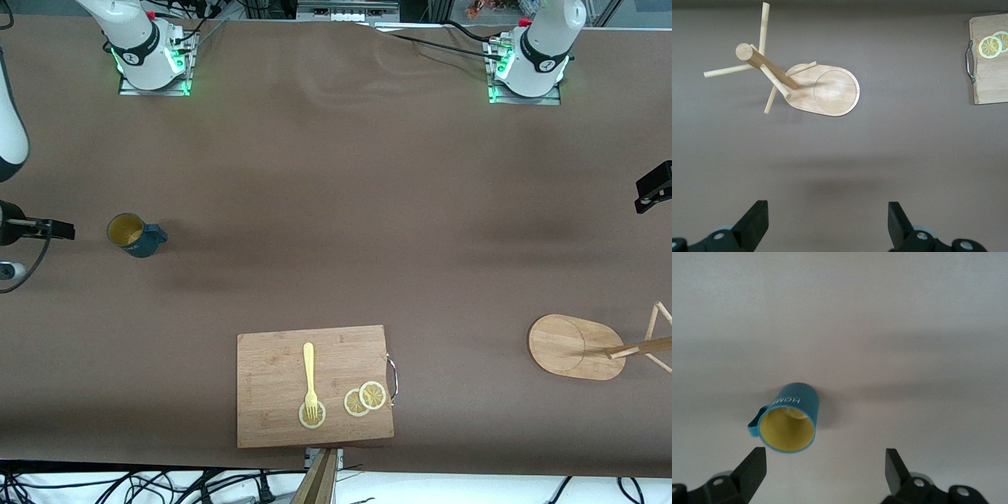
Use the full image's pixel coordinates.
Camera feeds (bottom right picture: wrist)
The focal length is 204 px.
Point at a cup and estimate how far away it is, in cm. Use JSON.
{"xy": [790, 417], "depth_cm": 38.8}
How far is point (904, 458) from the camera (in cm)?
42.5
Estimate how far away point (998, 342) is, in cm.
33.8
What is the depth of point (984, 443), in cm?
41.1
